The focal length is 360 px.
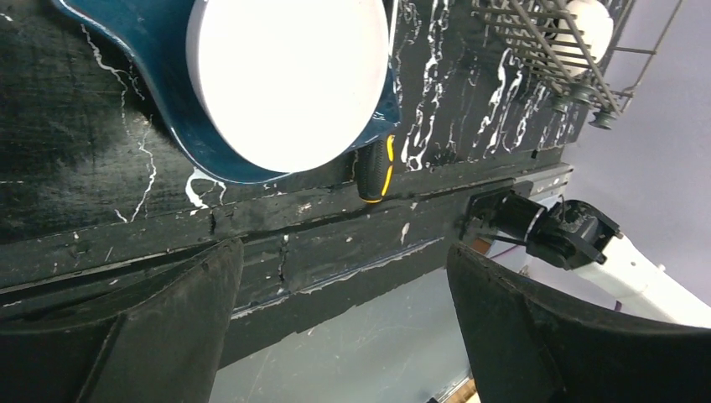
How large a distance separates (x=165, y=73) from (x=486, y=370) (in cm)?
18.0

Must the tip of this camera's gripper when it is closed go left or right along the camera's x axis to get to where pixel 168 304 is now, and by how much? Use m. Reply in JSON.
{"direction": "left", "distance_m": 0.042}

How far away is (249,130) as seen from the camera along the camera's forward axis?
6.74 inches

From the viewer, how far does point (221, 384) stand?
321 mm

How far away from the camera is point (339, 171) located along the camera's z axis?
313 millimetres

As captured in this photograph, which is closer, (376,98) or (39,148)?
(39,148)

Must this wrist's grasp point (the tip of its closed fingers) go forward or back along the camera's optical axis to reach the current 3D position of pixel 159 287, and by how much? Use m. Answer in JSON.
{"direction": "back", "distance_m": 0.057}

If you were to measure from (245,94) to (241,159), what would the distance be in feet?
0.19

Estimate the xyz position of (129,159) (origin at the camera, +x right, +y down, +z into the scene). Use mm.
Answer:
(-121, -25, 199)

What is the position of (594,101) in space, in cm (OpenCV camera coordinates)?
(32.2, -13.6, 47.1)

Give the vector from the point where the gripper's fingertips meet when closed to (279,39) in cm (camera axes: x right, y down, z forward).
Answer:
(-2.9, -9.3, 1.3)

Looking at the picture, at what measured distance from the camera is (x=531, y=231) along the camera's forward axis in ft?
1.67

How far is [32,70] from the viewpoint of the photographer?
0.519ft

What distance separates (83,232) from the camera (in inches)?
7.92

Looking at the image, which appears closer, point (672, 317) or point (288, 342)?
point (288, 342)

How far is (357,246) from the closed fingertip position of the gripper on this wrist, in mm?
227

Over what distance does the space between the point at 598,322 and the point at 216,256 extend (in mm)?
106

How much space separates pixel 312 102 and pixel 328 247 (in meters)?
0.18

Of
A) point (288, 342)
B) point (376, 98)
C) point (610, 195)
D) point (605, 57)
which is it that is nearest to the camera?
point (376, 98)

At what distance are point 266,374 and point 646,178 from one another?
71.7 centimetres

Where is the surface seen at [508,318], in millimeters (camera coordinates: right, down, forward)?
(41, 29, 92)

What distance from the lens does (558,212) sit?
1.590 feet

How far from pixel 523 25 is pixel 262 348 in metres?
0.37

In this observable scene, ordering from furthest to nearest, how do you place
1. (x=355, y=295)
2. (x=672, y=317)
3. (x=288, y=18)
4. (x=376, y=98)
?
(x=672, y=317), (x=355, y=295), (x=376, y=98), (x=288, y=18)

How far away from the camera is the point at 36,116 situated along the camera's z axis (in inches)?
6.51

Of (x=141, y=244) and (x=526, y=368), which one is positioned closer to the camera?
(x=526, y=368)

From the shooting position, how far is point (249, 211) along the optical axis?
0.27 meters
